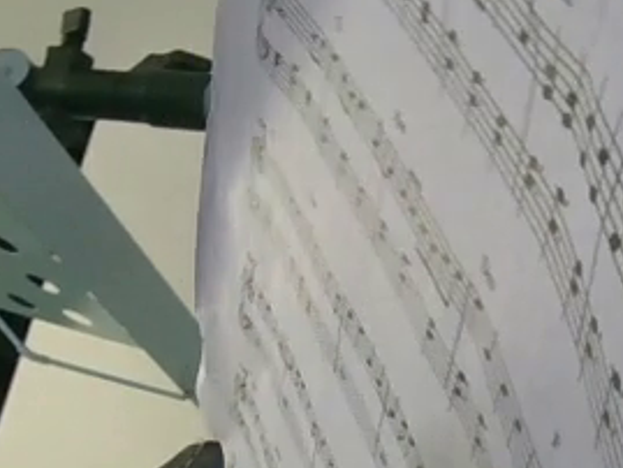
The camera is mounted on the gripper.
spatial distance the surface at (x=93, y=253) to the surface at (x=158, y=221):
69 cm.
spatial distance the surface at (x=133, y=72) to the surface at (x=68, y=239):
8 cm.
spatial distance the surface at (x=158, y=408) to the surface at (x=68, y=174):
67 cm.
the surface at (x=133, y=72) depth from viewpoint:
41 cm.
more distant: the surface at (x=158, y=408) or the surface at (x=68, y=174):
The surface at (x=158, y=408).
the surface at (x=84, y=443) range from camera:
102 cm.
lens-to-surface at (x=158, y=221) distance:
108 cm.
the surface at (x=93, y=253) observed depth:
39 cm.
